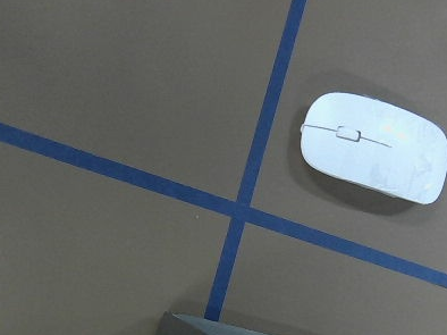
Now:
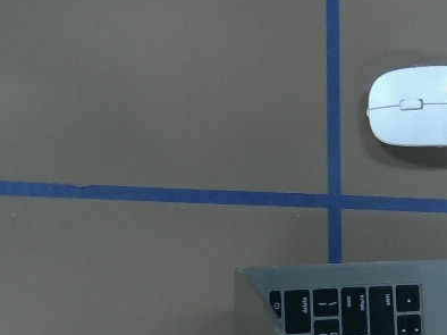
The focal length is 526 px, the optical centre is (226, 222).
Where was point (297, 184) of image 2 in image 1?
[206, 182]
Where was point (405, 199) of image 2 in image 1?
[313, 230]
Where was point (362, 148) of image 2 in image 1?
[285, 163]
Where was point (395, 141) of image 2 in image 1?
[320, 166]
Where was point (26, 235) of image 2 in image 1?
out of view
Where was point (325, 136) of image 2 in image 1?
[250, 139]
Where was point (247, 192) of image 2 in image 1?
[148, 174]
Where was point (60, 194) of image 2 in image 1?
out of view
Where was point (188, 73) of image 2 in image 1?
[119, 16]
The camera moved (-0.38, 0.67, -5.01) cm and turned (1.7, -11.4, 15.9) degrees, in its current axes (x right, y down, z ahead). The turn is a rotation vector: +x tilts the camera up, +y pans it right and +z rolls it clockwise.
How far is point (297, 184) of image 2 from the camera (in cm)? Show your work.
Same point in image 1: (206, 182)
Lens distortion: small
With the camera's turn undone = (206, 182) rotated by (-1.7, 11.4, -15.9) degrees = (302, 190)
Parallax in y = 190 - 184 = 6 px, too small to triangulate
Depth by eye ≈ 38.2 cm
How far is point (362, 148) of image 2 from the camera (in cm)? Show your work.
Same point in image 1: (285, 163)
Lens distortion: small
With the camera's turn undone = (285, 163) rotated by (-1.7, 11.4, -15.9) degrees = (376, 147)
Parallax in x = 376 - 362 = 14 px
Pixels from centre = 376 - 226 = 150 px
Depth = (focal length * move right - pixels from centre * move ahead) / parallax = (526 * (-0.38) - 150 * (-5.01)) / 14 = (-199.88 - (-751.5)) / 14 = 551.62 / 14 = 39.4 cm
